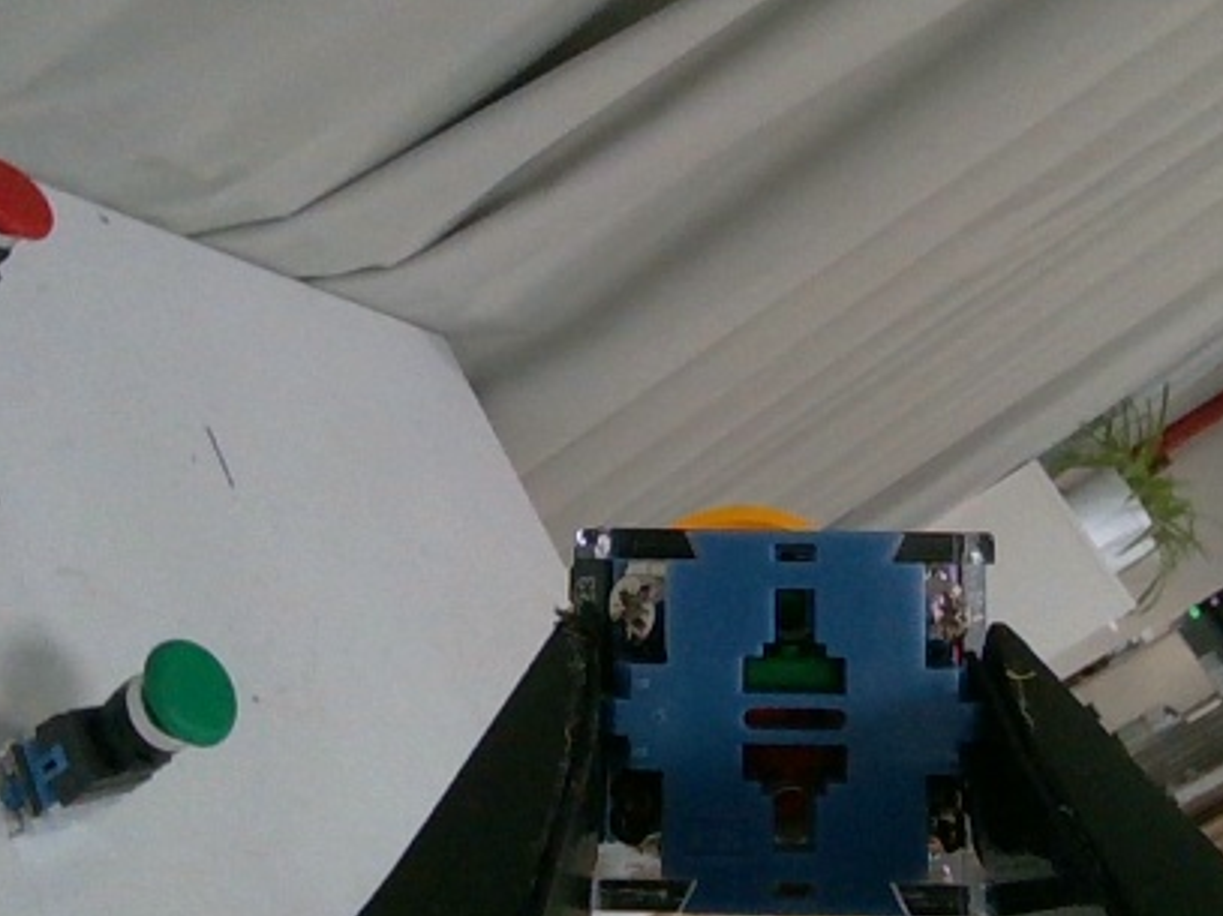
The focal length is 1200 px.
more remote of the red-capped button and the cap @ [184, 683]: the red-capped button
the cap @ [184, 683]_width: 4 centimetres
